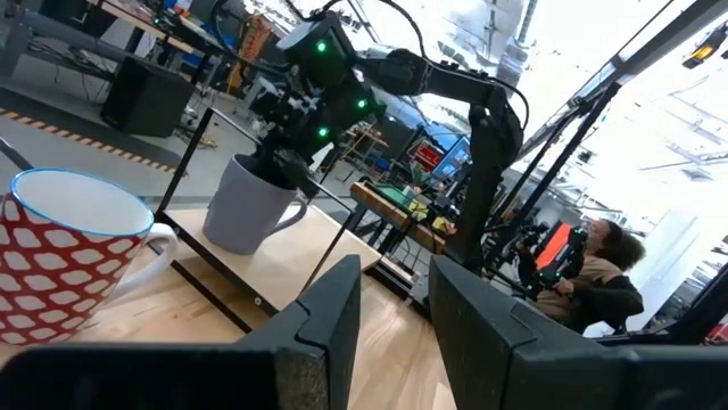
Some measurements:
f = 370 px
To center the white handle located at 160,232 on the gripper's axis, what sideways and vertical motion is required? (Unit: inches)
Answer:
6.9 inches to the left, then 2.5 inches down.
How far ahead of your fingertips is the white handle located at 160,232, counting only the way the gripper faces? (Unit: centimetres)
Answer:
~17.1 centimetres.
